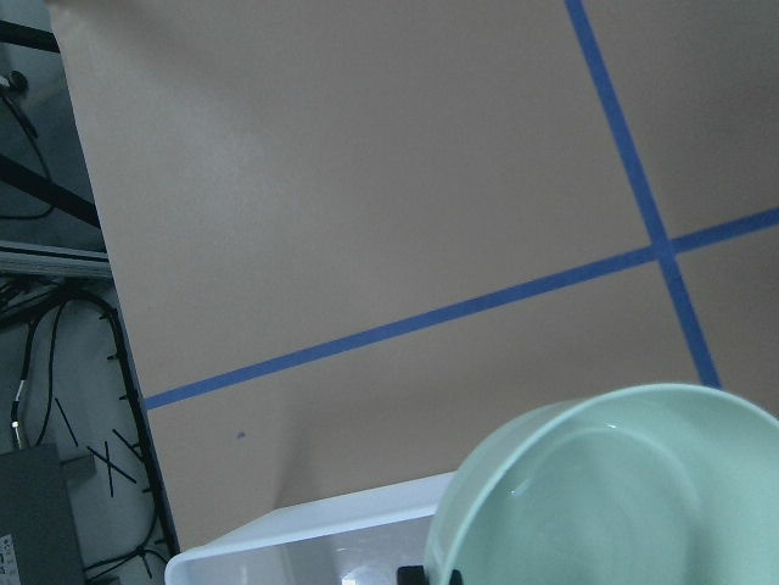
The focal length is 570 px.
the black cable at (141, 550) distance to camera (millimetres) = 1304
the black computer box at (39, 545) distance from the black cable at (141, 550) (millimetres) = 211
